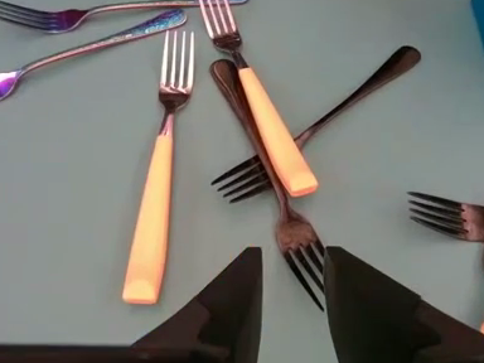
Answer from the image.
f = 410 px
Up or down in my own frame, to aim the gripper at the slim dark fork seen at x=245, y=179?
down
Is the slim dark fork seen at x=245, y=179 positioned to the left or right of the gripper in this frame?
left
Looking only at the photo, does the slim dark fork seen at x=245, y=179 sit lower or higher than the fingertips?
higher
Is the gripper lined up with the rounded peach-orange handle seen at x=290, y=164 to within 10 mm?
no
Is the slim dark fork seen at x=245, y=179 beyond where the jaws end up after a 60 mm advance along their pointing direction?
yes
